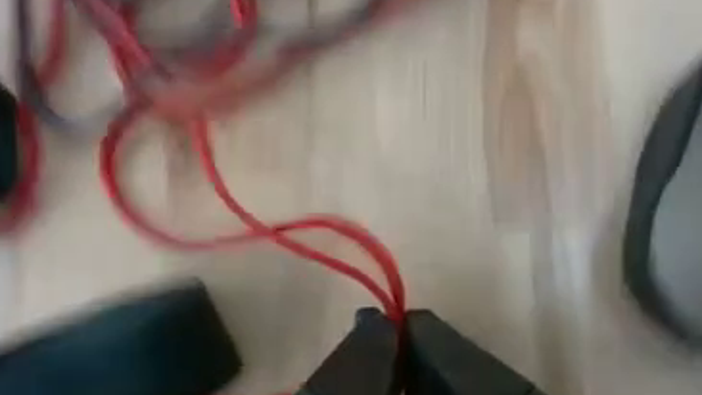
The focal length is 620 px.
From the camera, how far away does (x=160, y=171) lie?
0.128m

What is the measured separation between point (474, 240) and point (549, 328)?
21mm

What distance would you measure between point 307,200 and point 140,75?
0.148ft

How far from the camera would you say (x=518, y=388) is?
0.243 ft

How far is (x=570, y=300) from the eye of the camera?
112 mm

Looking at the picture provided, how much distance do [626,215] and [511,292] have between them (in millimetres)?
25

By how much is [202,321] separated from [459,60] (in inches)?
2.75

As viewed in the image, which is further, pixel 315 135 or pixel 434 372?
pixel 315 135

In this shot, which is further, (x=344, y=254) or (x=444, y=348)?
(x=344, y=254)

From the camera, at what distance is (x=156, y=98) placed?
0.428 ft

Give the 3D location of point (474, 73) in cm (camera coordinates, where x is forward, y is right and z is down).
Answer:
(12.2, 2.4, -2.4)

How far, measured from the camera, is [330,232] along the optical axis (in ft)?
0.395

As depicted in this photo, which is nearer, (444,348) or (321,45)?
(444,348)

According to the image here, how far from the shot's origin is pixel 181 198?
12.6cm

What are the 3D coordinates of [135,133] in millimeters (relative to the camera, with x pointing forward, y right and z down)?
(130, -45, -13)

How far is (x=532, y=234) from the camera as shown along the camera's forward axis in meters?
0.115

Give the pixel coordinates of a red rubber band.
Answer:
[227,204]

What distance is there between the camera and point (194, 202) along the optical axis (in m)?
0.126
